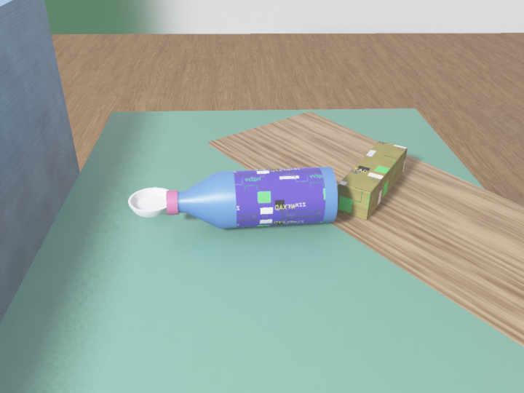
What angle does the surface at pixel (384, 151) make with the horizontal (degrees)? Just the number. 0
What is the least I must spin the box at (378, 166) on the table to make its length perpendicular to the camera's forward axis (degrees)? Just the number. 59
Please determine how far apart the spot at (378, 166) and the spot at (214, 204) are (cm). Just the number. 24.1
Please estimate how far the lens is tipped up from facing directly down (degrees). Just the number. 58
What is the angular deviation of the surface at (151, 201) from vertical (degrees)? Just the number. 90
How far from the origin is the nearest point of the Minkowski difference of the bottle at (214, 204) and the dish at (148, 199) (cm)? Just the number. 1.9
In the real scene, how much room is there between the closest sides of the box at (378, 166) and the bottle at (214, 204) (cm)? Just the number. 1.2
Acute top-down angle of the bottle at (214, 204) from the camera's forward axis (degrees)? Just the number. 83
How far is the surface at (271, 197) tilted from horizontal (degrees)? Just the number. 58
